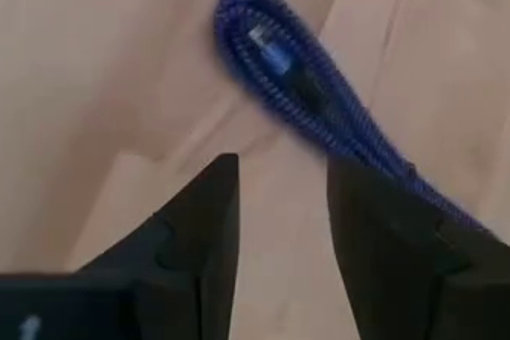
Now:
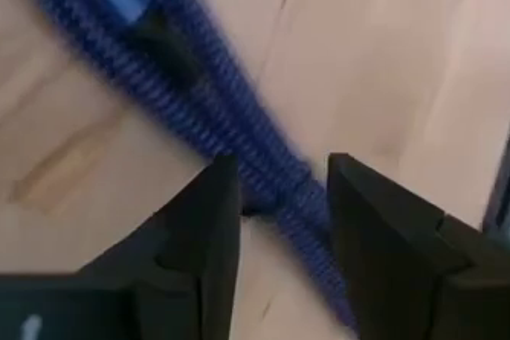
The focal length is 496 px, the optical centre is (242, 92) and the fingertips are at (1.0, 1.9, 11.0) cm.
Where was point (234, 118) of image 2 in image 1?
[354, 132]
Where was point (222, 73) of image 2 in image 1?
[344, 101]
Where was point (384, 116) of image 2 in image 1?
[472, 134]
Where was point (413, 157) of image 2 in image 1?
[502, 170]
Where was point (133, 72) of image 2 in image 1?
[285, 103]
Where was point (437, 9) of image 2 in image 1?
out of view
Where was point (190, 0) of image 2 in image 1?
[319, 54]
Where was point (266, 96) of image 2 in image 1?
[377, 117]
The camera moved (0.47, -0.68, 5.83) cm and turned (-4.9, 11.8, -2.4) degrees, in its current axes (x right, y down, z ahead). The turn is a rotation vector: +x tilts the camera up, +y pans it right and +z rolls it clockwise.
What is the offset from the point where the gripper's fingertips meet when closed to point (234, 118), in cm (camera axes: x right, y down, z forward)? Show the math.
In image 1: (354, 132)
Lens distortion: small
Corrected for the turn = (354, 132) rotated by (4.9, -11.8, 2.4) degrees = (249, 91)
Parallax in y = 91 - 118 = -27 px
Pixels from centre = 91 - 92 = -1 px
Depth = (focal length * move down - pixels from centre * move ahead) / parallax = (496 * (-0.68) - (-1) * 5.83) / (-27) = (-337.28 - (-5.83)) / (-27) = -331.45 / (-27) = 12.3 cm
Right of the camera = (x - centre x) * depth / focal length = (234 - 242) * 12.3 / 496 = -0.2 cm
Down from the camera = (y - centre y) * depth / focal length = (118 - 92) * 12.3 / 496 = 0.6 cm
Offset = (right, down, depth) - fingertips = (-0.2, 0.6, 12.3) - (1.0, 1.9, 11.0) = (-1.2, -1.3, 1.3) cm
Would closing now pinch that exact spot? no
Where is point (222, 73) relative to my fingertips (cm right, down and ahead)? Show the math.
In image 1: (344, 101)
Lens distortion: small
Corrected for the turn = (344, 101) rotated by (4.9, -11.8, 2.4) degrees = (241, 61)
Parallax in x = 241 - 222 = 19 px
Pixels from centre = 241 - 242 = -1 px
Depth = (focal length * move right - pixels from centre * move ahead) / parallax = (496 * 0.47 - (-1) * 5.83) / 19 = (233.12 - (-5.83)) / 19 = 238.95 / 19 = 12.6 cm
Right of the camera = (x - centre x) * depth / focal length = (222 - 242) * 12.6 / 496 = -0.5 cm
Down from the camera = (y - centre y) * depth / focal length = (73 - 92) * 12.6 / 496 = -0.5 cm
Offset = (right, down, depth) - fingertips = (-0.5, -0.5, 12.6) - (1.0, 1.9, 11.0) = (-1.5, -2.4, 1.6) cm
Would closing now pinch that exact spot? no
